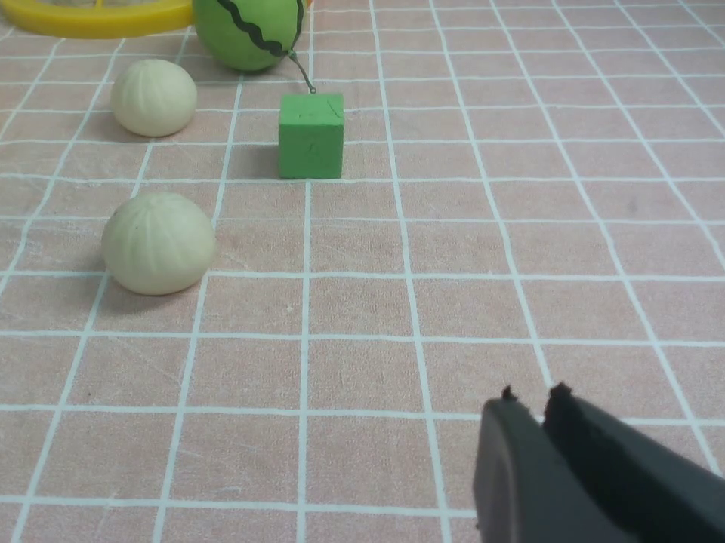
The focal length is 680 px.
The width of the green cube at (x=313, y=111) is 3.6 centimeters.
The green ball at (x=249, y=29) has a depth from the camera of 45.0 centimeters.
